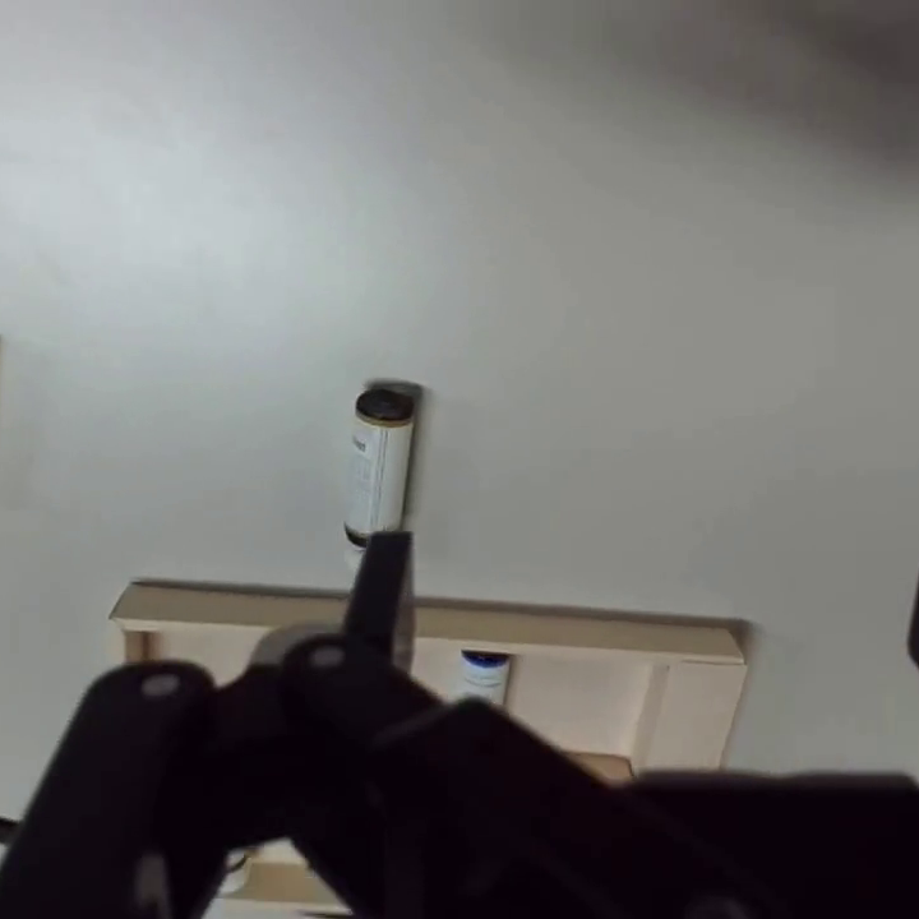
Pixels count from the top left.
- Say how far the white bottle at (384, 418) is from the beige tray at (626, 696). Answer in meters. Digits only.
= 0.195
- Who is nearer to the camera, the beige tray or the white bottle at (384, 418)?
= white bottle
